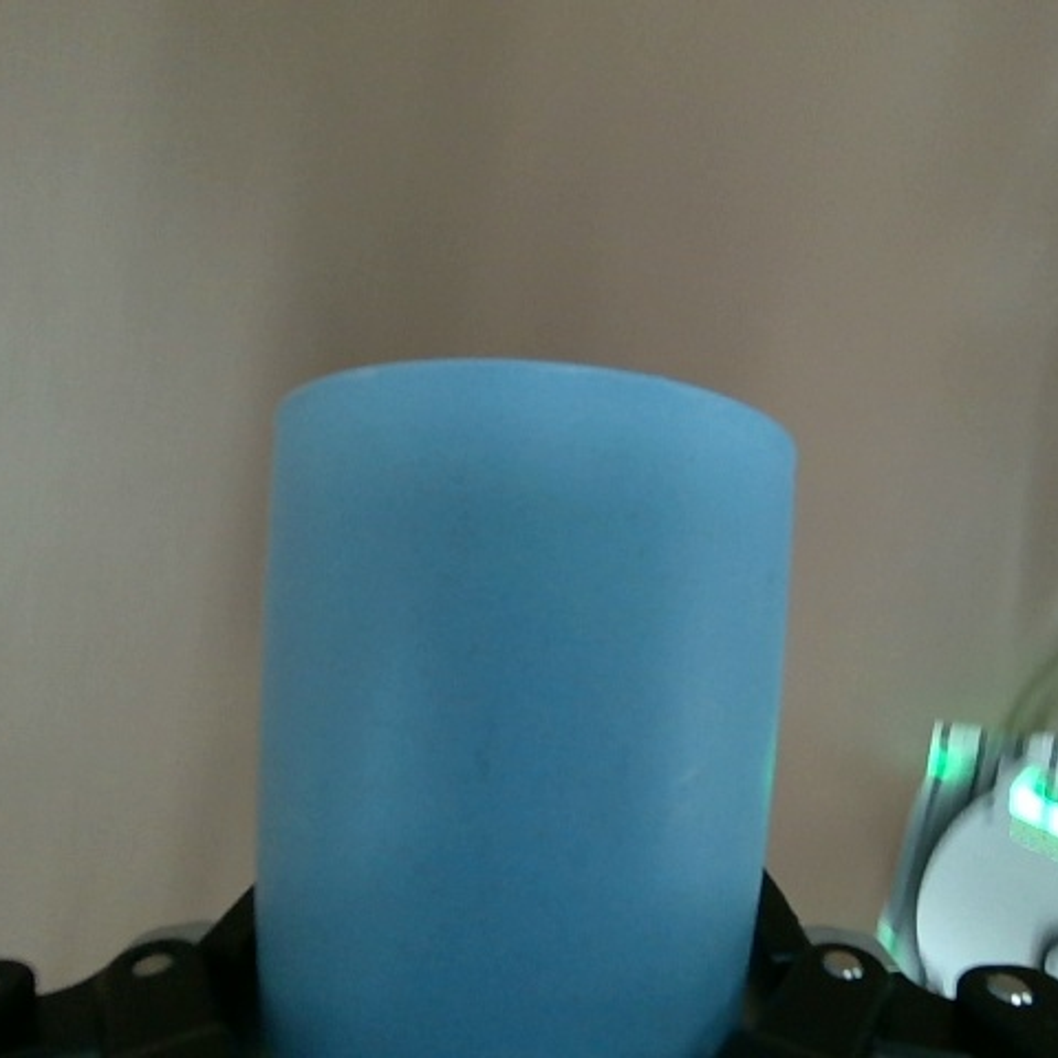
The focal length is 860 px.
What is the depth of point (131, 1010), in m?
0.10
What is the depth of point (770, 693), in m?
0.12
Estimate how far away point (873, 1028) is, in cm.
9.7
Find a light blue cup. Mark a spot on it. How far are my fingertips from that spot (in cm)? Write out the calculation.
Where the fingertips would meet: pixel (526, 861), depth ≈ 16.4 cm
Light blue cup: pixel (525, 605), depth ≈ 9.7 cm
Ahead = object depth - fingertip depth = 9.7 - 16.4 = -6.7 cm
Right of the fingertips ≈ 0.4 cm
Down from the fingertips ≈ -5.5 cm
Straight-line distance = sqrt(ahead^2 + right^2 + down^2) = sqrt((-6.7)^2 + 0.4^2 + (-5.5)^2) = 8.7 cm
